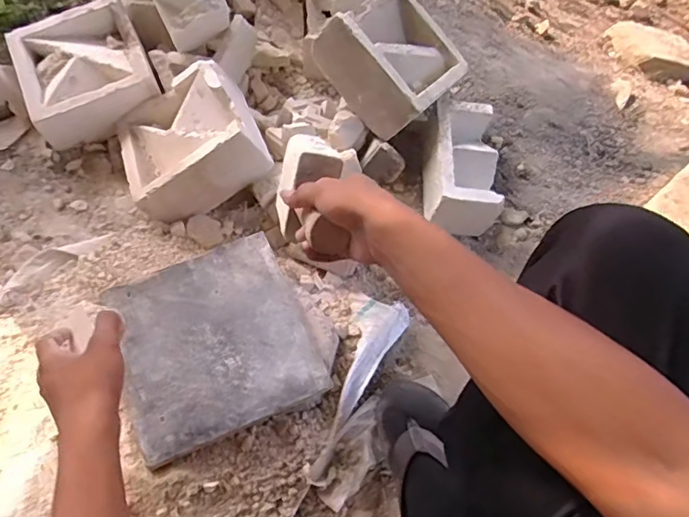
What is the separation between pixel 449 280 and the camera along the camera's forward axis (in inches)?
14.96

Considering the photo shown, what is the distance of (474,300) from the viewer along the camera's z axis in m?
0.368

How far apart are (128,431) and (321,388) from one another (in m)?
0.239

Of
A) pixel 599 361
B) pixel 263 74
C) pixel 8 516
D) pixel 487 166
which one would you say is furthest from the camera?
pixel 263 74

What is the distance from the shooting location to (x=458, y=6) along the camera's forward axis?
3.712 feet

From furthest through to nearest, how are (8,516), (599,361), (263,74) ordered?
(263,74)
(8,516)
(599,361)

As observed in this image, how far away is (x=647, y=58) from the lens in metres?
1.282

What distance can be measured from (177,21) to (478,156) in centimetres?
52.8

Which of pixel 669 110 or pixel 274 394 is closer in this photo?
pixel 274 394

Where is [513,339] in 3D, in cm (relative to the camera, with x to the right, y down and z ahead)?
(10.8, 5.2, 34.5)

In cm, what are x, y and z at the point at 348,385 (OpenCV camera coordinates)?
(0.5, 17.2, 72.1)

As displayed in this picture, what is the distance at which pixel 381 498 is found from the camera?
684 mm

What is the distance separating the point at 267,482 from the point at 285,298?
23.4cm

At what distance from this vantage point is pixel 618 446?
0.298 metres

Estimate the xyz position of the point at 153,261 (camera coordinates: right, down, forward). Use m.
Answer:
(-0.280, 0.005, 0.763)

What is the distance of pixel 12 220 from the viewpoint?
809 millimetres

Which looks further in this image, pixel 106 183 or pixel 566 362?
pixel 106 183

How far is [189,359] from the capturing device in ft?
2.195

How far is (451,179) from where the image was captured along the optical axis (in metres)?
0.819

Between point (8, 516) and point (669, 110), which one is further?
point (669, 110)

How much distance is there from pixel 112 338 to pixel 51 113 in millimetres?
534

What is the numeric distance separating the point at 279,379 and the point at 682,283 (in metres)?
0.449

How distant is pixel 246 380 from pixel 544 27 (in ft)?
3.815
